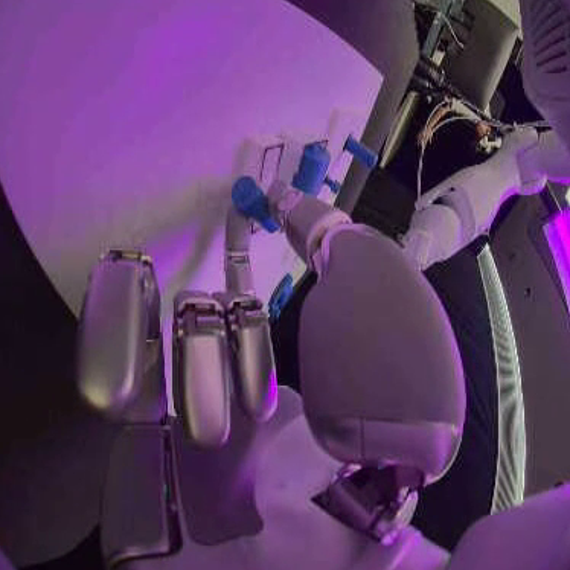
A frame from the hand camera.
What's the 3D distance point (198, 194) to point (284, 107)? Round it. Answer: About 3 in, straight-line.
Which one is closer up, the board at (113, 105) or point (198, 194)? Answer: The board at (113, 105), by the look of it.
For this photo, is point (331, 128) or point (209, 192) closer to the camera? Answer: The nearer one is point (209, 192).
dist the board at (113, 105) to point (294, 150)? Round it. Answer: Around 4 in, point to point.
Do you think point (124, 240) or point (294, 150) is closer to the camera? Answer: point (124, 240)
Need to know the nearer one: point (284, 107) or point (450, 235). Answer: Pretty sure it's point (284, 107).
